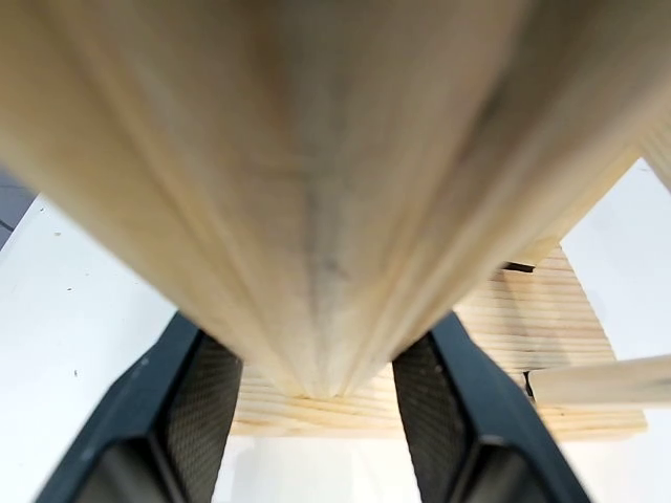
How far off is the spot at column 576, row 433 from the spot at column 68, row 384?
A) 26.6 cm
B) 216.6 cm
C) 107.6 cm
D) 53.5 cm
A) 26.6 cm

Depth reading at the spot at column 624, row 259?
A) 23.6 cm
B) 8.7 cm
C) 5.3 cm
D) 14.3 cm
A) 23.6 cm

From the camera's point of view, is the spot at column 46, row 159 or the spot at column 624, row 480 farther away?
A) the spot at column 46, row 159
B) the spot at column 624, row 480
B) the spot at column 624, row 480

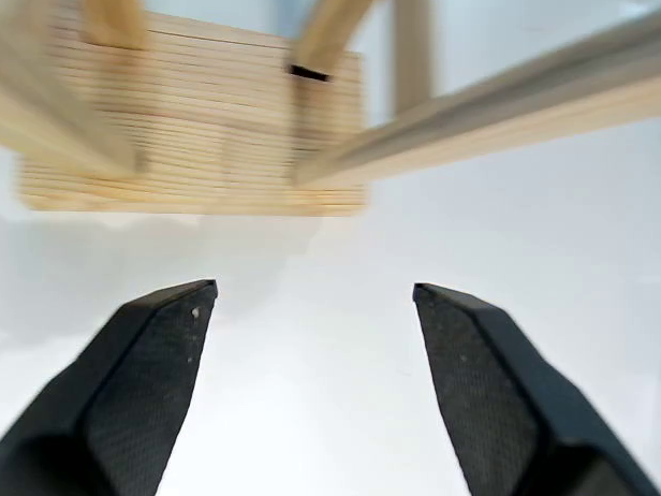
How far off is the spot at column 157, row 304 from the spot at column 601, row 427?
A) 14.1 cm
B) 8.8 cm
B) 8.8 cm

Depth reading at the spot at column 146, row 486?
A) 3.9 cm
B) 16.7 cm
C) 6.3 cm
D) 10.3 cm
C) 6.3 cm

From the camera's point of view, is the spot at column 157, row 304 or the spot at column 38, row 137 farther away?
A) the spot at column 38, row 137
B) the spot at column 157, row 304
A) the spot at column 38, row 137

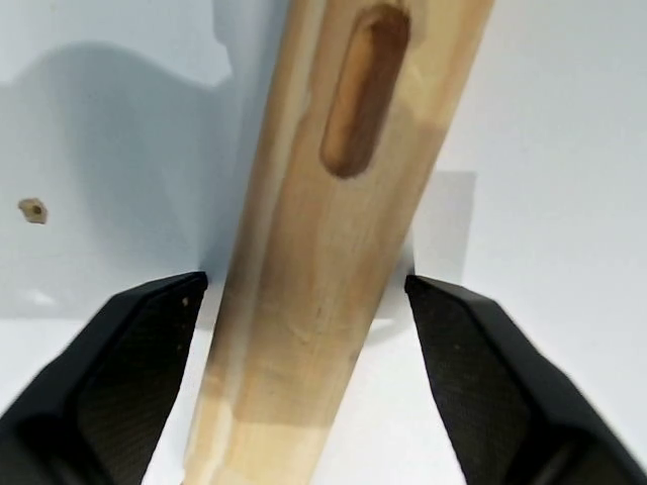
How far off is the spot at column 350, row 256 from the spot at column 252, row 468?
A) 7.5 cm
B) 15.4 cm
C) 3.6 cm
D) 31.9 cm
A) 7.5 cm

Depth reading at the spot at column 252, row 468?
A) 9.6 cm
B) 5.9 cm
A) 9.6 cm

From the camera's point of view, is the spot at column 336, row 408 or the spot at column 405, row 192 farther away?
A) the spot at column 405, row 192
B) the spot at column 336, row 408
B) the spot at column 336, row 408

